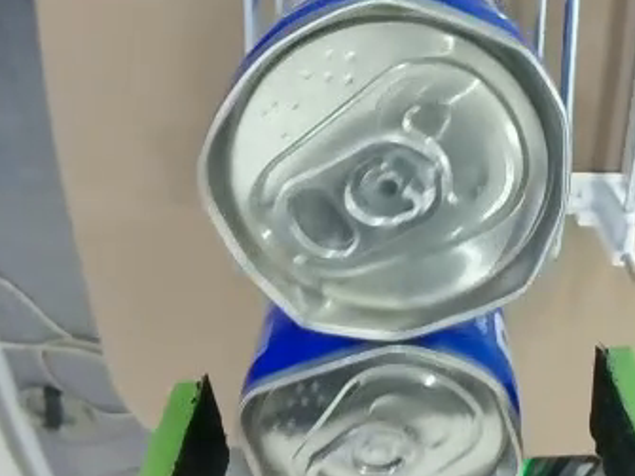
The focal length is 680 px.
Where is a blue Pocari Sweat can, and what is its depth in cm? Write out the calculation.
Location: (364, 435)
Opposite edges: (241, 418), (518, 423)
Size in pixels = sqrt((518 - 241)**2 + (423 - 418)**2) = 277 px
True size ~ 5.0 cm
Distance from the camera = focal length * true size / size in pixels = 680 * 5.0 / 277 = 12.3 cm
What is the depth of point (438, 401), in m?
0.11
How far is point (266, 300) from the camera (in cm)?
27.8
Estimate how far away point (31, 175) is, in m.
1.28
